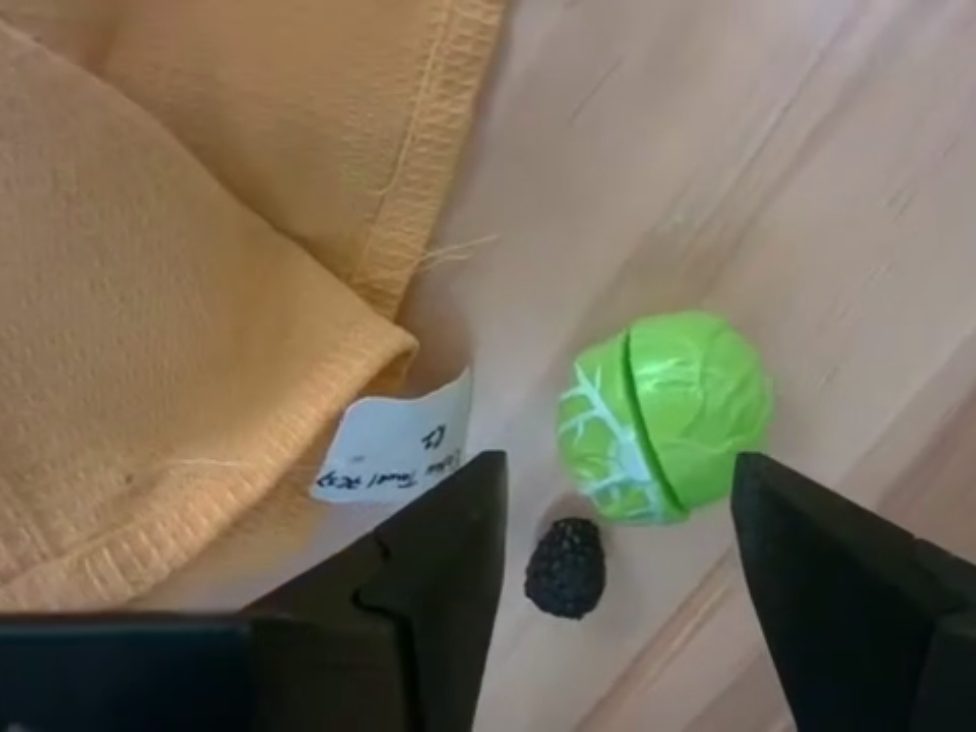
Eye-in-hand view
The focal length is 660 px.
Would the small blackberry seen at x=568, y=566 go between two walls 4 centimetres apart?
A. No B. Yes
B. Yes
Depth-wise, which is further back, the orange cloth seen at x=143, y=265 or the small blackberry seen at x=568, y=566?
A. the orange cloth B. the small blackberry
B. the small blackberry
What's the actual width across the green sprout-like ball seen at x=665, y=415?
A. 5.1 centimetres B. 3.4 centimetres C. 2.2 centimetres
A. 5.1 centimetres
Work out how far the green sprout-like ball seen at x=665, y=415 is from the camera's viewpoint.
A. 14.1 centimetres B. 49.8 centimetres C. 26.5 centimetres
A. 14.1 centimetres
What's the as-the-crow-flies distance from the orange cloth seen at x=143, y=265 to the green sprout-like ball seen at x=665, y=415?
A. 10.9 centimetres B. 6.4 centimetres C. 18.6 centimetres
A. 10.9 centimetres
